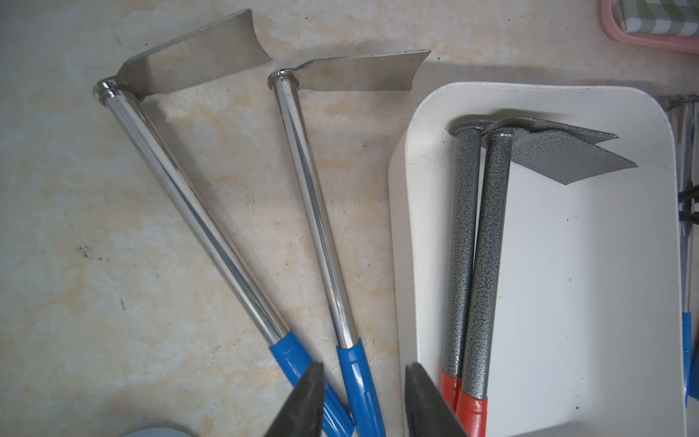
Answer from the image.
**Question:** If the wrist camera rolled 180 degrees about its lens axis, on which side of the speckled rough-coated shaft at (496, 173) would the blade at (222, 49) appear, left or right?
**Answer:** Right

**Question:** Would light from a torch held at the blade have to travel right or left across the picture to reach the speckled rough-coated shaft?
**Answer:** Right

